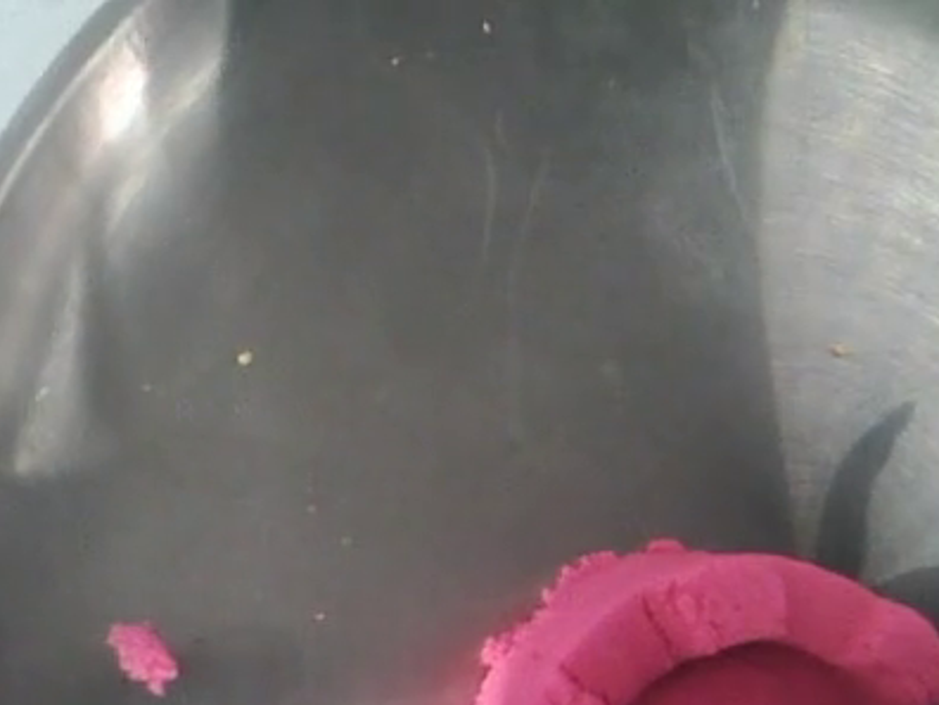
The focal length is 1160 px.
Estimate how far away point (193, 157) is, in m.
0.165
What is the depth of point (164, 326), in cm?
16.1
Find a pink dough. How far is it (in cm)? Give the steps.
Pixel: (143, 653)
Edge pixels: (113, 624), (170, 681)
Size in pixels = √((170 − 113)² + (681 − 624)²) = 81 px
True size ≈ 1.1 cm
Depth = focal length × true size ÷ size in pixels = 1160 × 1.1 ÷ 81 = 15.8 cm
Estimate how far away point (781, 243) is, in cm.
19.1
